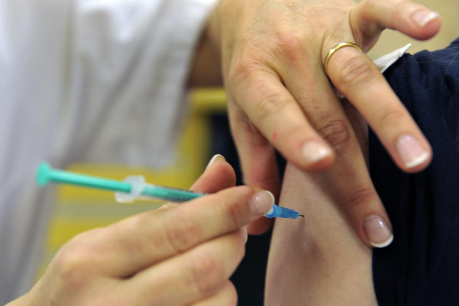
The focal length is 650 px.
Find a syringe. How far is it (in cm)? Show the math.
Location: (135, 188)
Edges: (37, 173), (302, 215)
Apparent size = sqrt((302 - 37)^2 + (215 - 173)^2) = 268 px
Actual size: about 12.1 cm
Distance from the camera = focal length * actual size / apparent size = 650 * 12.1 / 268 = 29.3 cm
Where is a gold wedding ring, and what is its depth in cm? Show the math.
Location: (336, 48)
Edges: (323, 63), (353, 42)
Apparent size = sqrt((353 - 323)^2 + (63 - 42)^2) = 37 px
Actual size: about 1.9 cm
Distance from the camera = focal length * actual size / apparent size = 650 * 1.9 / 37 = 33.4 cm
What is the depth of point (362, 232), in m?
0.341
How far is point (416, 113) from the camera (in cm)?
33.7
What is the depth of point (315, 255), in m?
0.360
